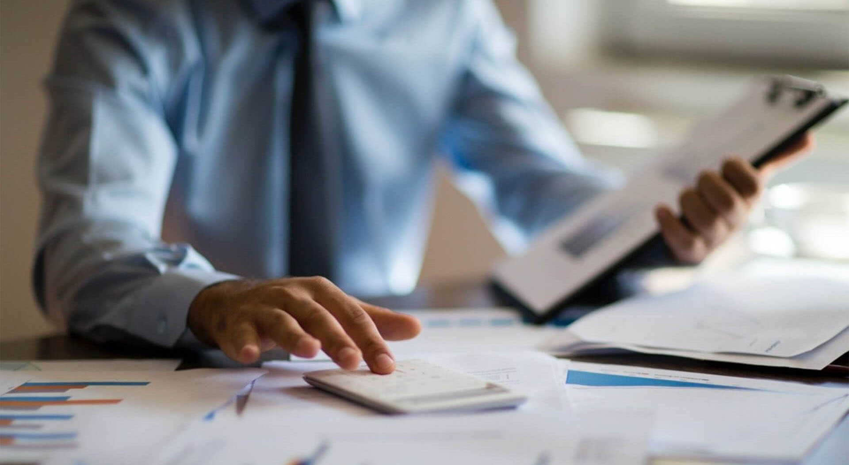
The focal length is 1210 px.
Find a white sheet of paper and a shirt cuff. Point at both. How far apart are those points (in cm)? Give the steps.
White sheet of paper: pixel (644, 192), depth: about 104.3 cm
Shirt cuff: pixel (171, 306), depth: about 83.3 cm
Offset in the image plane: about 37.4 cm
Depth offset = 104.3 - 83.3 = 21.0 cm
Total distance = sqrt(offset in the image plane^2 + depth offset^2) = sqrt(37.4^2 + 21.0^2) = 42.9 cm
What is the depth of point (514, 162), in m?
1.345
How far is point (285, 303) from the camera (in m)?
0.755
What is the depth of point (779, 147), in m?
0.943
